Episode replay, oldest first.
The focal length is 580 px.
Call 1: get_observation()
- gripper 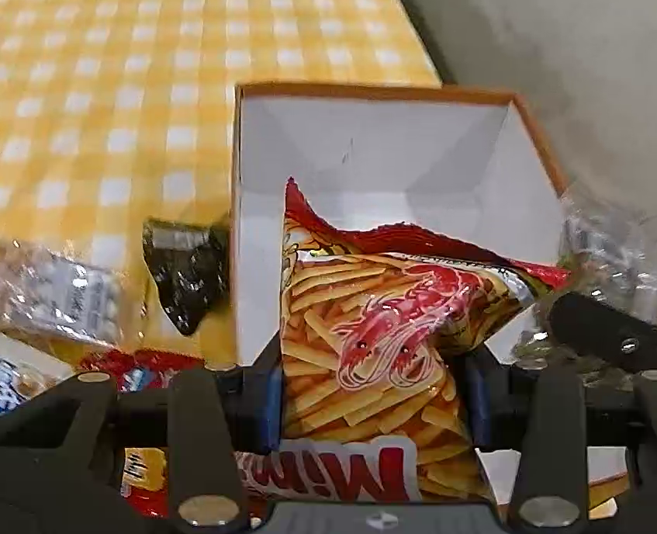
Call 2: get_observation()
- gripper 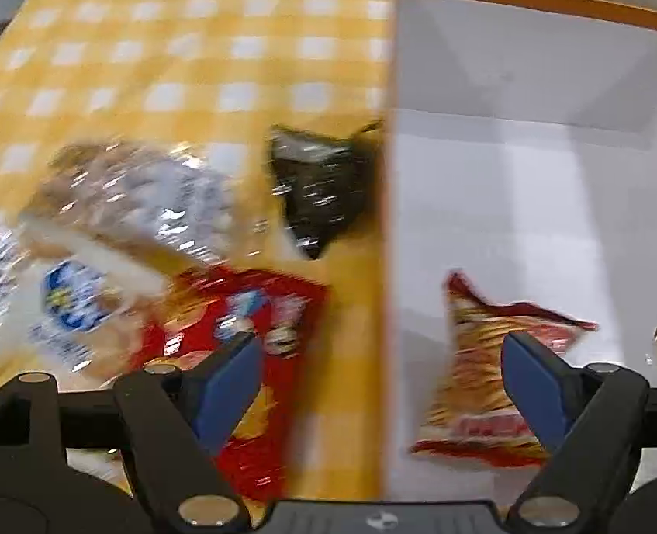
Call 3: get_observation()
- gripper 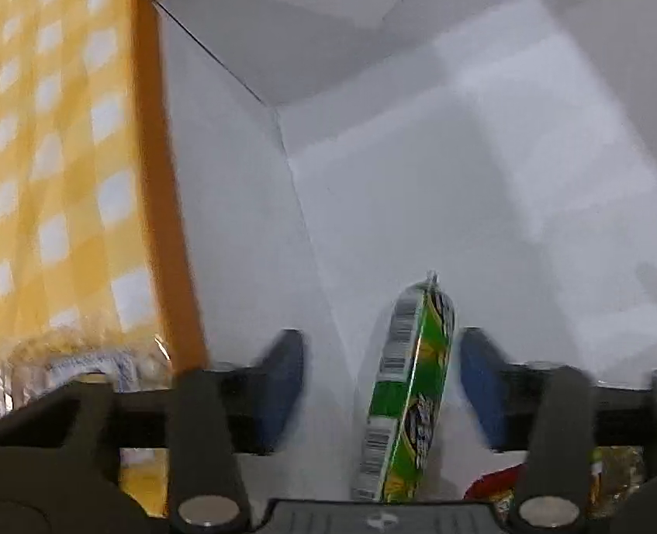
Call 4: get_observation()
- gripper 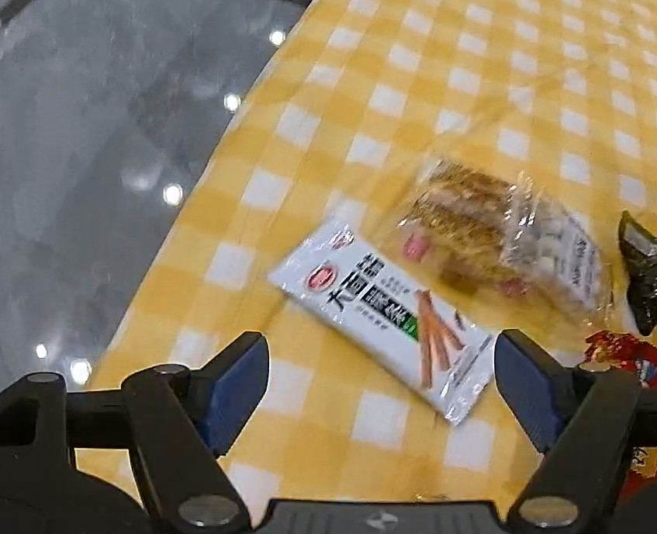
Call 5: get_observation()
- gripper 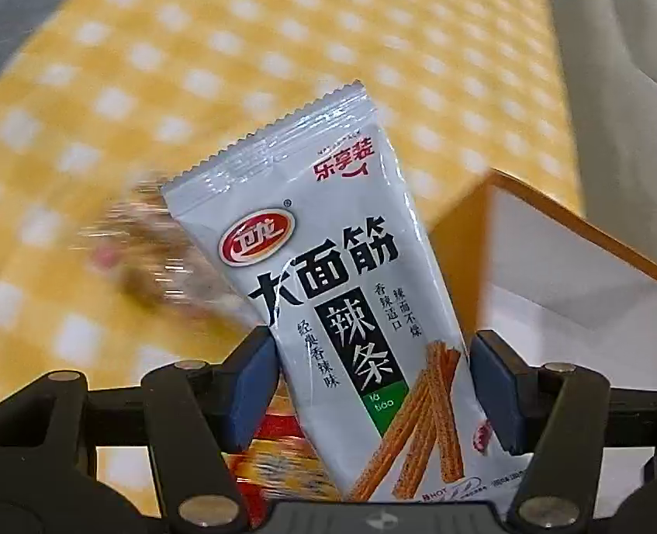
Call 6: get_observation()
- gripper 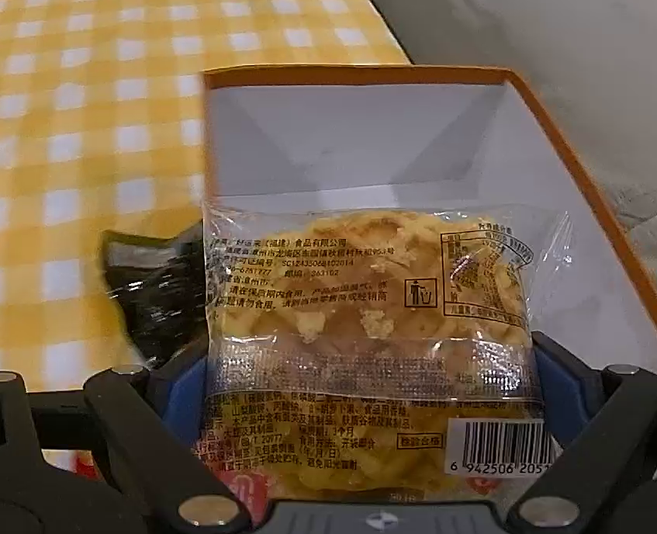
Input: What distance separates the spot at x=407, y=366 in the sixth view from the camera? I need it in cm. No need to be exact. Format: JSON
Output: {"answer_cm": 13}
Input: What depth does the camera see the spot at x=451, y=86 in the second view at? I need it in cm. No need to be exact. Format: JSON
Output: {"answer_cm": 38}
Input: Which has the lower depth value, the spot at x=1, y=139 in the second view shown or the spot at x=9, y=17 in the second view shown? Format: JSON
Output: {"answer": "spot at x=1, y=139 in the second view shown"}
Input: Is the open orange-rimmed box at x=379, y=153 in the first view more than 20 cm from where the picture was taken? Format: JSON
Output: {"answer": true}
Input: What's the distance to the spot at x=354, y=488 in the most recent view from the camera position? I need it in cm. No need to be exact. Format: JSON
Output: {"answer_cm": 12}
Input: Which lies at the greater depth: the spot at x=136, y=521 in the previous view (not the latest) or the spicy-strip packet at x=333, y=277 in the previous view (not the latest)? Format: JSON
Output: {"answer": "spicy-strip packet at x=333, y=277 in the previous view (not the latest)"}
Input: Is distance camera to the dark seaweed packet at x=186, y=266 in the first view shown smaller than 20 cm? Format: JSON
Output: {"answer": false}
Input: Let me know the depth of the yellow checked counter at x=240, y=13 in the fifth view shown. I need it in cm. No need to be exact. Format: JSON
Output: {"answer_cm": 53}
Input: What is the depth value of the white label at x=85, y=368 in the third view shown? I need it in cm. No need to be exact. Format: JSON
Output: {"answer_cm": 25}
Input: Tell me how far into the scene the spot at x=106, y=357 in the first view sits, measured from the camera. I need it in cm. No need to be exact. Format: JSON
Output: {"answer_cm": 35}
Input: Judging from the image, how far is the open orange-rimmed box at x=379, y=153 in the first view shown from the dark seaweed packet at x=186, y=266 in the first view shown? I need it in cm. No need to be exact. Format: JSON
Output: {"answer_cm": 17}
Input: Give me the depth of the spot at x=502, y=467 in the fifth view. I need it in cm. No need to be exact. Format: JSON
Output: {"answer_cm": 14}
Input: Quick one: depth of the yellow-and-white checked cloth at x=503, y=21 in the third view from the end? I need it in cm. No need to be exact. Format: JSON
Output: {"answer_cm": 55}
